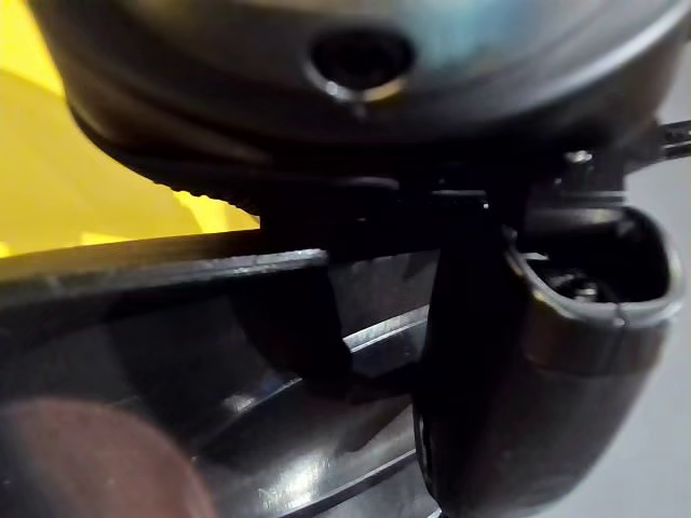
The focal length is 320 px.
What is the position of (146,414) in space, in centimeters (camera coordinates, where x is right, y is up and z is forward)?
(-5.0, -3.3, 7.5)

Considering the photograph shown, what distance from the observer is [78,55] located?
0.042 meters

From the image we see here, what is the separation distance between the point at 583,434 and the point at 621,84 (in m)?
0.053

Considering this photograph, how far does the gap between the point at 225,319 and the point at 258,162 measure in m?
0.039

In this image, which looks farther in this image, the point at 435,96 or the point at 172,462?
the point at 172,462

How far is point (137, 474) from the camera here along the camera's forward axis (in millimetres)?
79

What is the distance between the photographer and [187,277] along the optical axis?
0.200 feet

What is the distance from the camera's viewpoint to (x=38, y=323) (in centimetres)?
5.7

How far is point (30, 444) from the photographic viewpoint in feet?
0.211

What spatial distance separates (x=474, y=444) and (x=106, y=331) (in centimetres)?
7.8

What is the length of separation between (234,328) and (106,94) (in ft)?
0.164

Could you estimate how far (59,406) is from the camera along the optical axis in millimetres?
65

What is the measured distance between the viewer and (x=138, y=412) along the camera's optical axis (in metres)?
0.074

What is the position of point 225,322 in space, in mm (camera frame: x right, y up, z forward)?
(-32, -11, 75)

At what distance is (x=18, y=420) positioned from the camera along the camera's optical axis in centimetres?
6.2

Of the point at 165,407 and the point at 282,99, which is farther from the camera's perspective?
the point at 165,407

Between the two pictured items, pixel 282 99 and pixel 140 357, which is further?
pixel 140 357

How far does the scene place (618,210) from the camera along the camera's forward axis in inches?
2.07

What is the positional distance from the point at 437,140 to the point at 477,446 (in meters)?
0.059

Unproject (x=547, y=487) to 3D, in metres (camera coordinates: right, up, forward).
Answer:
(0.036, -0.041, 0.062)
